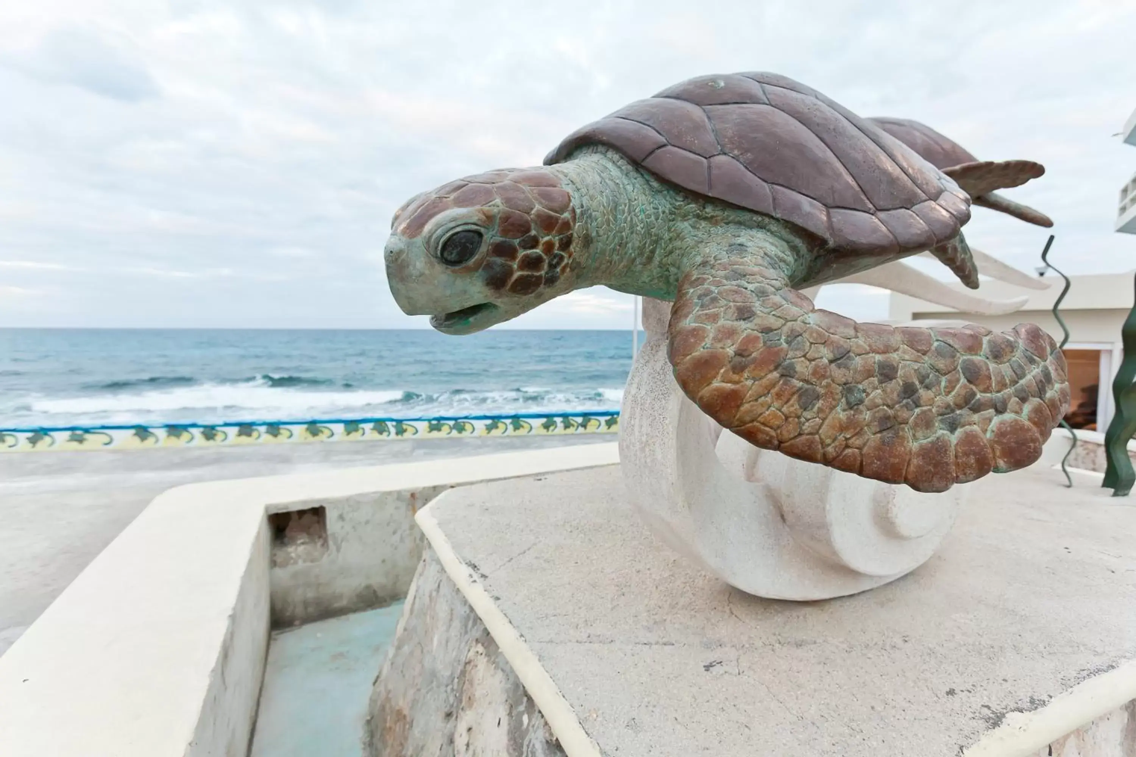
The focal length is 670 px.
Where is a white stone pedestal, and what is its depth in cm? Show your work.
Pixel: (762, 496)
Endpoints: (623, 424), (909, 571)
Size in pixels = √((909 − 623)² + (571 − 424)²) = 322 px
True size ≈ 71.9 cm
Depth = focal length × true size ÷ size in pixels = 670 × 71.9 ÷ 322 = 149.6 cm
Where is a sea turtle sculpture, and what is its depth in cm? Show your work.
Pixel: (743, 271)
Endpoints: (425, 192), (1067, 385)
Size in pixels = √((1067 − 425)² + (385 − 192)²) = 670 px
True size ≈ 117.4 cm
Depth = focal length × true size ÷ size in pixels = 670 × 117.4 ÷ 670 = 117.4 cm
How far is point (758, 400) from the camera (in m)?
1.017
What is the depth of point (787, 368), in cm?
102.7
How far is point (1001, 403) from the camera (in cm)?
105.4
